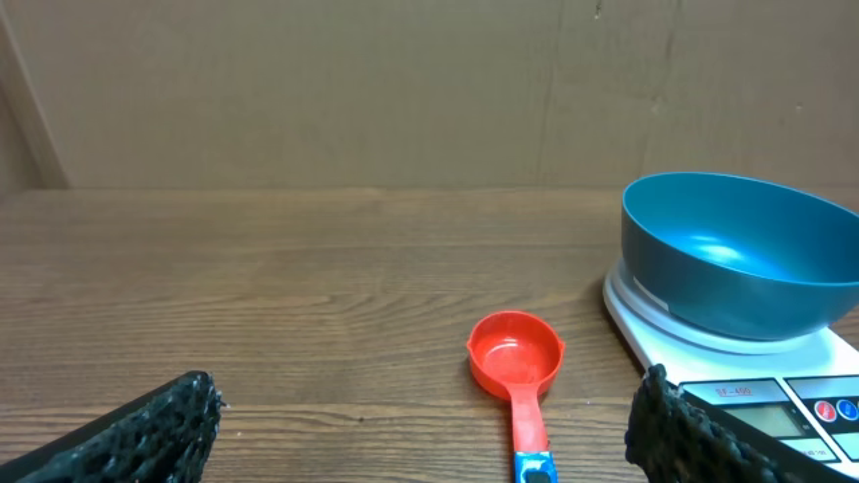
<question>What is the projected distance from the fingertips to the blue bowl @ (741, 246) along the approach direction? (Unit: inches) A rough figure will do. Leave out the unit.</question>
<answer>11</answer>
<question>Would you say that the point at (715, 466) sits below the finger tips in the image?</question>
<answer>yes</answer>
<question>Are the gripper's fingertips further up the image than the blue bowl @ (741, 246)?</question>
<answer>no</answer>
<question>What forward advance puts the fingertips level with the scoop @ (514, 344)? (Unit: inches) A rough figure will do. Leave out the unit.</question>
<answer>8</answer>
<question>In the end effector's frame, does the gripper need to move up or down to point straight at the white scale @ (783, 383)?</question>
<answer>down</answer>
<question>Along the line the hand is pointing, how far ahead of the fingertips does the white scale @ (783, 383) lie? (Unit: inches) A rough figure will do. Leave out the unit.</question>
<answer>6</answer>
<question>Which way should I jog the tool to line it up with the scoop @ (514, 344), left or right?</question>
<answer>right</answer>
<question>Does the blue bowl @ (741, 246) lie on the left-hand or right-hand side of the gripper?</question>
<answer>right</answer>
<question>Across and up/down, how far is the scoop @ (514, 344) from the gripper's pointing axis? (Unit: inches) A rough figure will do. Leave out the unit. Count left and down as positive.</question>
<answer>[-2, 6]</answer>
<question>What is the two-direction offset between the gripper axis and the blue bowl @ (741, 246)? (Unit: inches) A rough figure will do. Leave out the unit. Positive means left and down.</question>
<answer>[-11, 4]</answer>
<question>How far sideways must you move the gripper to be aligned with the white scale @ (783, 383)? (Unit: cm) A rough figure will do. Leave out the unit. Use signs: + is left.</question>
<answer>-23</answer>
